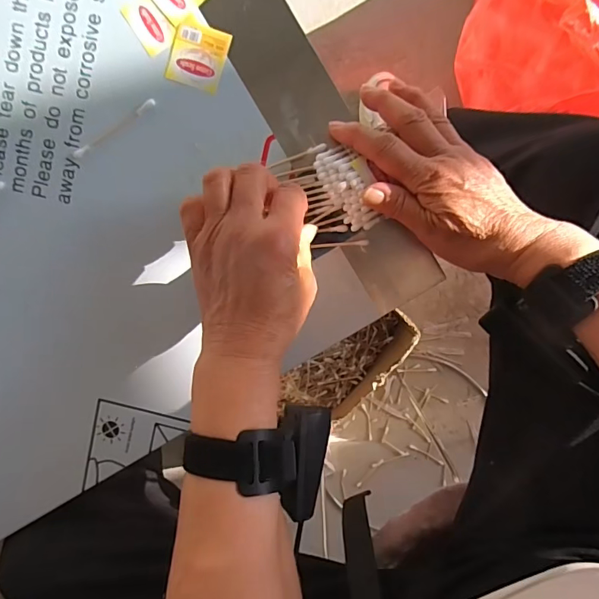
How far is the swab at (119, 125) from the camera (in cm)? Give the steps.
Edge pixels: (72, 158), (156, 100)
Real size ~ 7.6 cm
Size in pixels = sqrt((156 - 72)**2 + (158 - 100)**2) = 102 px
Focal length ~ 430 px
Depth = focal length * real size / size in pixels = 430 * 7.6 / 102 = 32.0 cm
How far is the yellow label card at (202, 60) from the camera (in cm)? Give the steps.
Edge pixels: (207, 25), (188, 85)
Real size ~ 4.7 cm
Size in pixels = sqrt((207 - 188)**2 + (85 - 25)**2) = 63 px
Depth = focal length * real size / size in pixels = 430 * 4.7 / 63 = 32.1 cm
